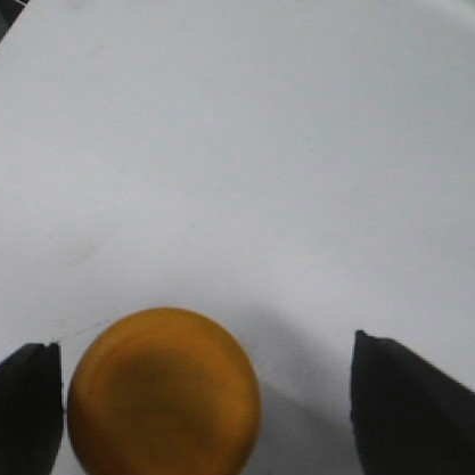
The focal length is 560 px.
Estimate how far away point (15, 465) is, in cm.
9.4
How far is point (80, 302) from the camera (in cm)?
18.8
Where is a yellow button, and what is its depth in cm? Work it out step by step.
Position in the image: (164, 398)
Opposite edges: (67, 409), (259, 409)
Size in the image = 259 - 67 = 192 px
True size ≈ 3.8 cm
Depth = focal length * true size / size in the image = 560 * 3.8 / 192 = 11.1 cm
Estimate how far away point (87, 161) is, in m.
0.200
